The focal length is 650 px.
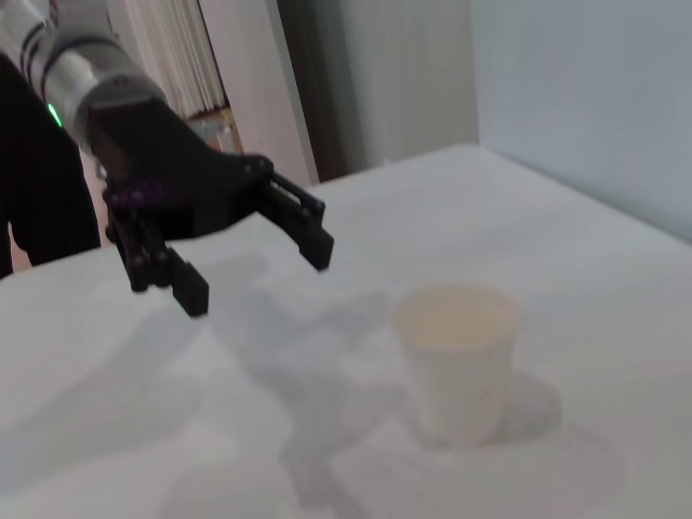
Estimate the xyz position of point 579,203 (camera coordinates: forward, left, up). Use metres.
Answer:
(0.672, -0.230, 0.059)

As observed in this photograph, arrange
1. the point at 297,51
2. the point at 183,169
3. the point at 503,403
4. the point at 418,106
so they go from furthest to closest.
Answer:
the point at 297,51 > the point at 418,106 > the point at 503,403 > the point at 183,169

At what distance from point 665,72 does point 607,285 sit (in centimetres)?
18.3

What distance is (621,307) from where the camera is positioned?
0.506 metres

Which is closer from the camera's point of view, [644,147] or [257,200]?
[257,200]

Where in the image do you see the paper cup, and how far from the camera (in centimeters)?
(457,360), 36.3 centimeters

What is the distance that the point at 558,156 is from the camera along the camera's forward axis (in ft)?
2.351

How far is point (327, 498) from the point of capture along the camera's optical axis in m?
0.382

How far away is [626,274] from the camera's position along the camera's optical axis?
545 mm

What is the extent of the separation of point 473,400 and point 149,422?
23.1 cm

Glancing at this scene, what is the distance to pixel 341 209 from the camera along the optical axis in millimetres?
747

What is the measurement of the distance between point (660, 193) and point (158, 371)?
46.0 cm

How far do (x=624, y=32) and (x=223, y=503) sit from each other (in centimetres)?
49.6

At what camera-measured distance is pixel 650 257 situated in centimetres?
56.2

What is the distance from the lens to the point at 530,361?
0.464 metres

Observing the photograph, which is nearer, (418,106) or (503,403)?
(503,403)

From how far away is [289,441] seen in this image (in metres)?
0.427

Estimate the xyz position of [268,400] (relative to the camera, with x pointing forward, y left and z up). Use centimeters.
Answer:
(46.7, 6.0, -9.9)
